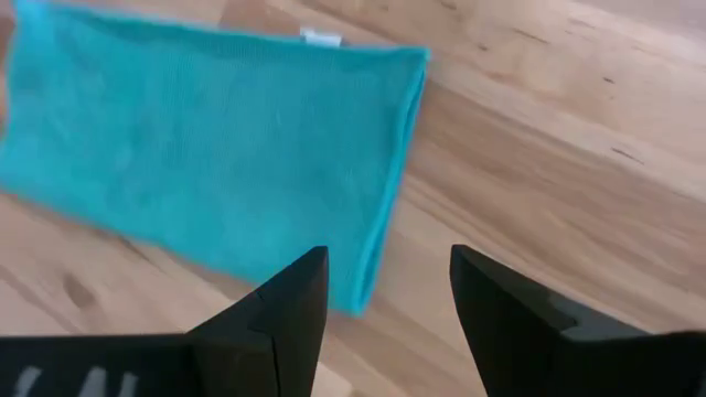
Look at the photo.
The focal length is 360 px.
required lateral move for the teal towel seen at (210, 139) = left
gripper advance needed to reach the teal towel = 5 inches
